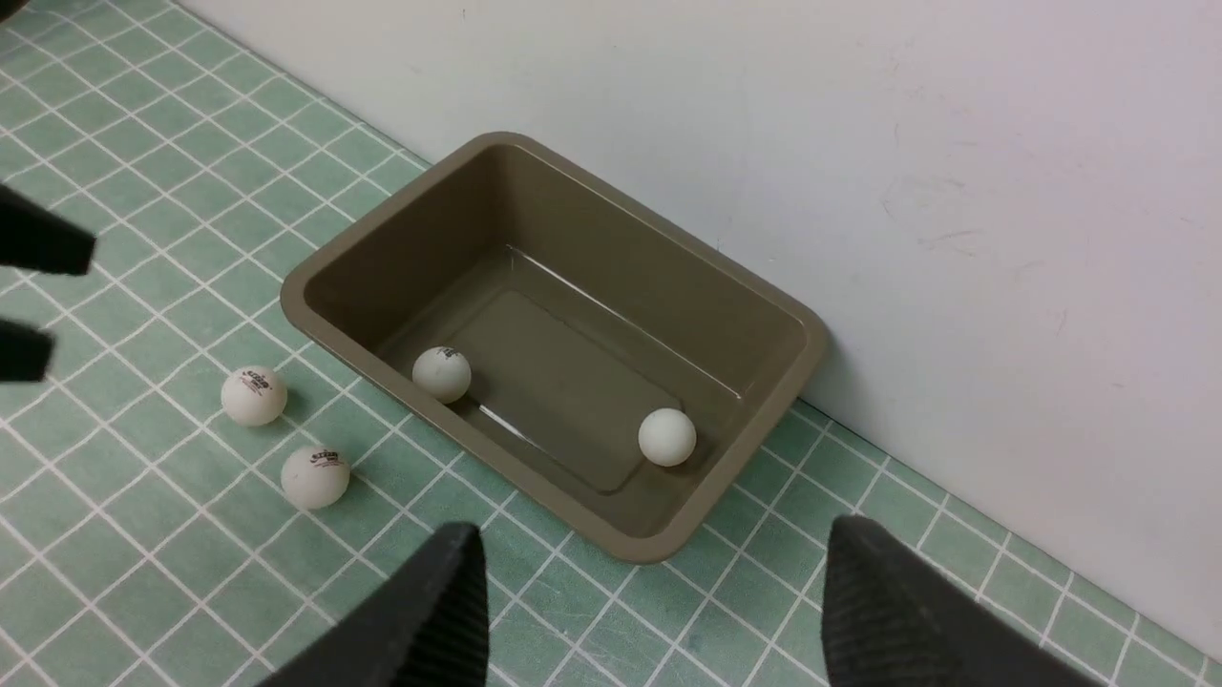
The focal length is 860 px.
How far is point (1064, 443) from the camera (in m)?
0.540
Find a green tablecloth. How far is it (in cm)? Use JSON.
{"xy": [144, 191], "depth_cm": 69.3}
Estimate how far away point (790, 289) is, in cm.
59.5
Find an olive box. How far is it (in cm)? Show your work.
Pixel: (410, 252)
Edges: (388, 199), (748, 460)
Size in the image = √((748 - 388)² + (460 - 199)²) = 445 px
Actual size ≈ 30.5 cm
Distance = focal length · actual size / size in the image = 860 · 30.5 / 445 = 58.9 cm
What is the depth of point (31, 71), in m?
0.753
